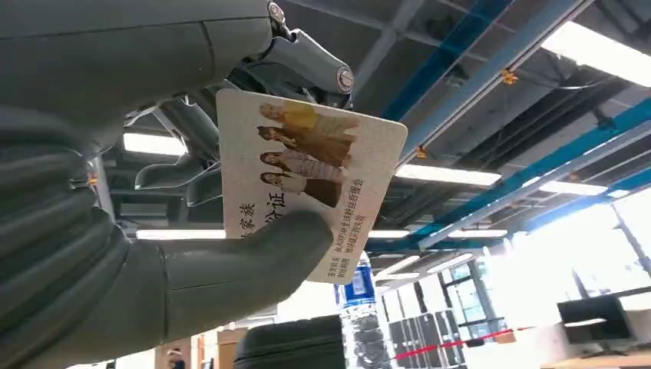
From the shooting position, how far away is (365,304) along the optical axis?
1.685 feet
